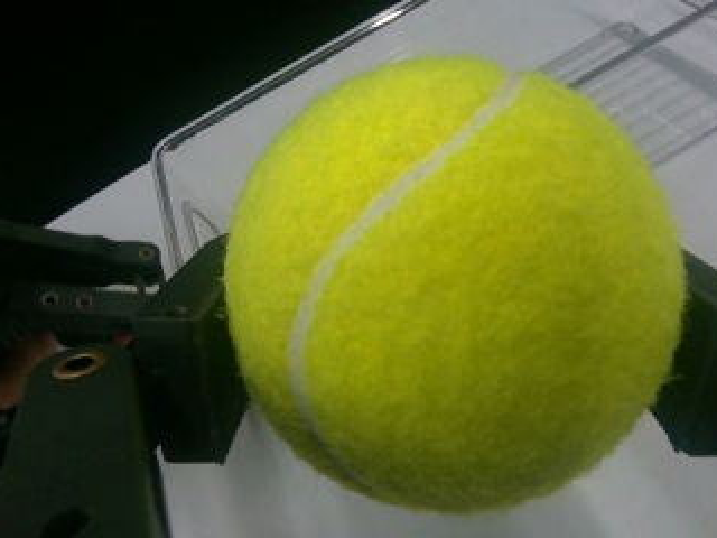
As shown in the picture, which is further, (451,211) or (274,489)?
(274,489)

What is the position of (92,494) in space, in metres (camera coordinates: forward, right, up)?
(0.053, -0.027, -0.023)

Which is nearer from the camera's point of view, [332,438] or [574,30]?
[332,438]

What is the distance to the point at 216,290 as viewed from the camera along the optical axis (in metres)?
0.081

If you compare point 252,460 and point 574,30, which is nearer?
point 252,460

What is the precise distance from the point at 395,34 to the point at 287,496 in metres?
0.307

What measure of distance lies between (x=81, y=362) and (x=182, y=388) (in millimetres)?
15

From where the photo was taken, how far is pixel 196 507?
210mm

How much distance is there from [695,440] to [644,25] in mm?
277

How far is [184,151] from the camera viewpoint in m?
0.361

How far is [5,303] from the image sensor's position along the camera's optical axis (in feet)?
0.553

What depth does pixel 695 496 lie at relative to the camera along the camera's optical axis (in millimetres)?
148

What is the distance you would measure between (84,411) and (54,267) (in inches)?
5.51

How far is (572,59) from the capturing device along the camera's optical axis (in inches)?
10.75

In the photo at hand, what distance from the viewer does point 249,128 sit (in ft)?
1.144

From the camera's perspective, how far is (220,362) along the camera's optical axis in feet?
0.260

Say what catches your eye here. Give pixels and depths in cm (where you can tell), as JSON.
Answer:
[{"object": "tennis ball", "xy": [451, 279], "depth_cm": 4.7}, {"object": "clear tray", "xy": [653, 95]}]

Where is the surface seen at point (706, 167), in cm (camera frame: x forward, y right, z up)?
(20.7, 15.8, 4.6)
